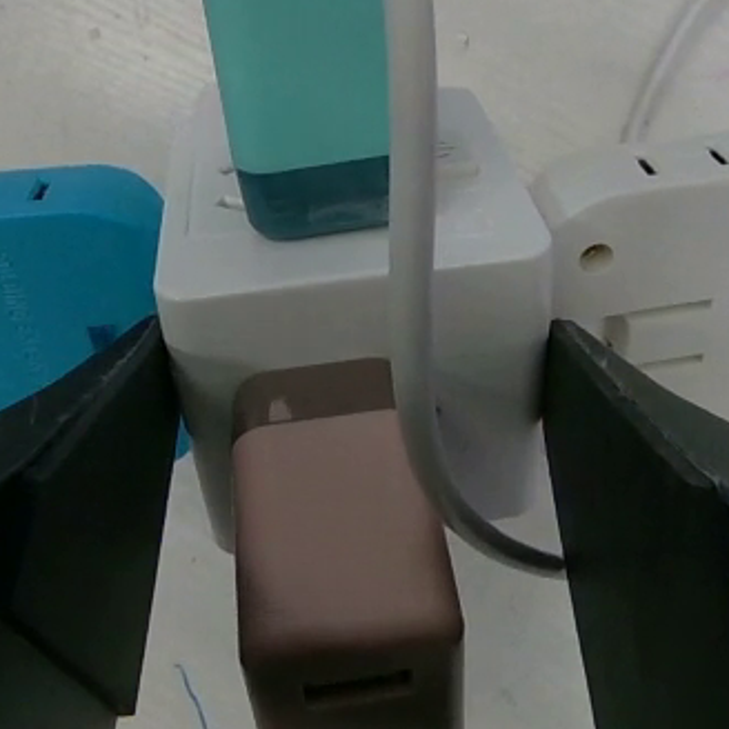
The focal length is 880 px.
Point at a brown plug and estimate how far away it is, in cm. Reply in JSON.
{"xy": [332, 556], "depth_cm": 11.0}
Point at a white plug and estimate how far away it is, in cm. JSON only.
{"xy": [705, 256], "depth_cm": 14.0}
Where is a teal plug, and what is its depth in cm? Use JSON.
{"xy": [298, 45], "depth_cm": 11.0}
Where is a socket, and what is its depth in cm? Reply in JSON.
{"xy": [487, 245], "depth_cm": 12.4}
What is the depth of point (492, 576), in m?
0.23
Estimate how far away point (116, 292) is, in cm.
15.4
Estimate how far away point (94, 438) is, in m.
0.10
